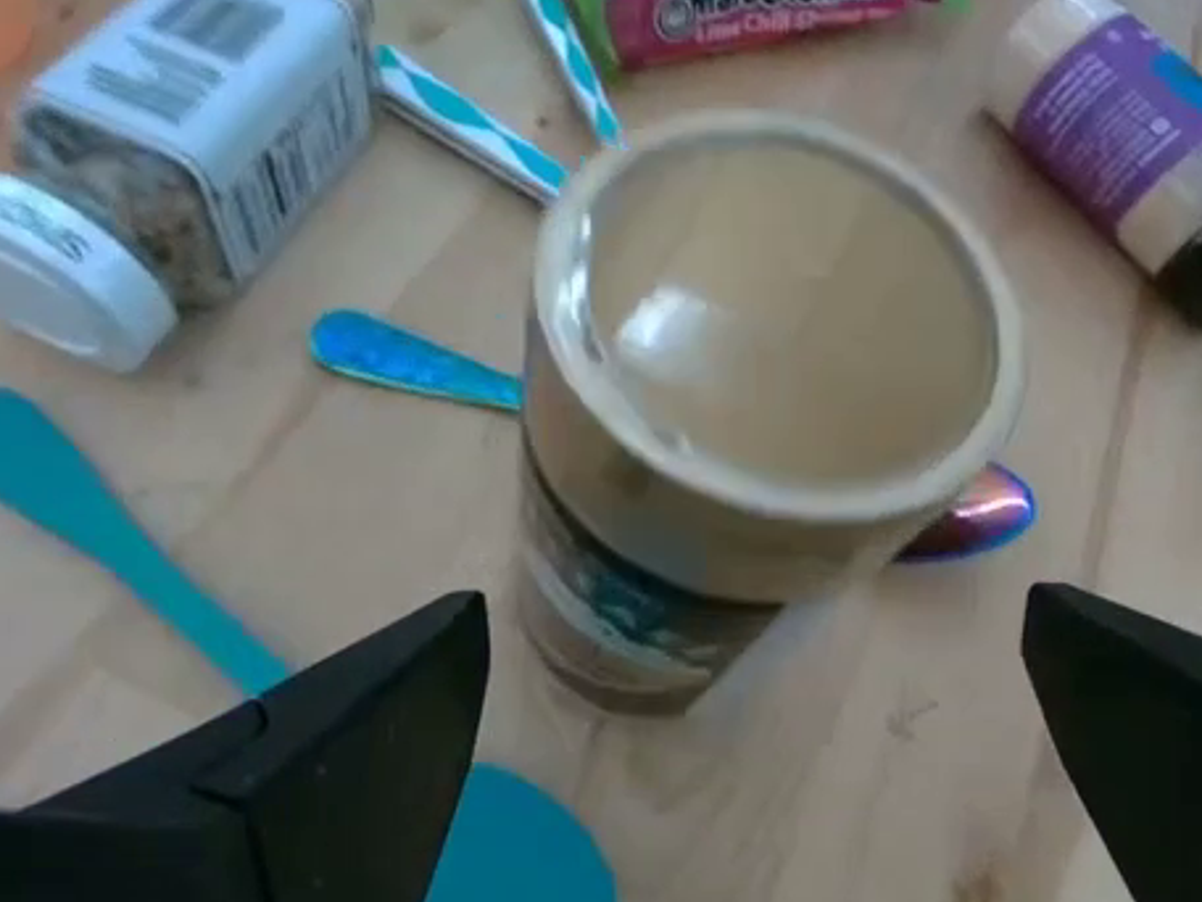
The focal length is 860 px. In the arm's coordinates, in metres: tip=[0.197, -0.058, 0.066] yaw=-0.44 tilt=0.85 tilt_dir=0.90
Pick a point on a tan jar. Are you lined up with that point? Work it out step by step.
Tan jar: at (760, 433)
Going straight down, the gripper lands at: (750, 613)
Error right in the picture ≈ -0.008 m
Error up in the picture ≈ 0.010 m
Picture right, in the arm's axes = (cos(yaw), sin(yaw)) = (cos(-0.44), sin(-0.44)) = (0.905, -0.426)
Picture up, in the arm's axes = (-sin(yaw), cos(yaw)) = (0.426, 0.905)
Move = error right × picture right + error up × picture up = -0.008 × (0.905, -0.426) + 0.010 × (0.426, 0.905) = (-0.003, 0.012) m
Goal = tip + move = (0.197, -0.058) + (-0.003, 0.012) = (0.194, -0.046) m
Distance to move = √((-0.003)² + 0.012²) = 0.012 m
Lined up (within 0.02 m)? 0.012 < 0.02, so yes
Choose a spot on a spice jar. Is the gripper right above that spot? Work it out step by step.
Spice jar: at (122, 141)
Going straight down, the gripper lands at: (750, 613)
Error right in the picture ≈ -0.112 m
Error up in the picture ≈ 0.102 m
Picture right, in the arm's axes = (cos(yaw), sin(yaw)) = (cos(-0.44), sin(-0.44)) = (0.905, -0.426)
Picture up, in the arm's axes = (-sin(yaw), cos(yaw)) = (0.426, 0.905)
Move = error right × picture right + error up × picture up = -0.112 × (0.905, -0.426) + 0.102 × (0.426, 0.905) = (-0.058, 0.140) m
Goal = tip + move = (0.197, -0.058) + (-0.058, 0.140) = (0.139, 0.082) m
Distance to move = √((-0.058)² + 0.140²) = 0.152 m
Lined up (within 0.02 m)? 0.152 ≥ 0.02, so no
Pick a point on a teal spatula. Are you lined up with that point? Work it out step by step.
Teal spatula: at (112, 552)
Going straight down, the gripper lands at: (750, 613)
Error right in the picture ≈ -0.106 m
Error up in the picture ≈ 0.030 m
Picture right, in the arm's axes = (cos(yaw), sin(yaw)) = (cos(-0.44), sin(-0.44)) = (0.905, -0.426)
Picture up, in the arm's axes = (-sin(yaw), cos(yaw)) = (0.426, 0.905)
Move = error right × picture right + error up × picture up = -0.106 × (0.905, -0.426) + 0.030 × (0.426, 0.905) = (-0.083, 0.072) m
Goal = tip + move = (0.197, -0.058) + (-0.083, 0.072) = (0.114, 0.014) m
Distance to move = √((-0.083)² + 0.072²) = 0.110 m
Lined up (within 0.02 m)? 0.110 ≥ 0.02, so no
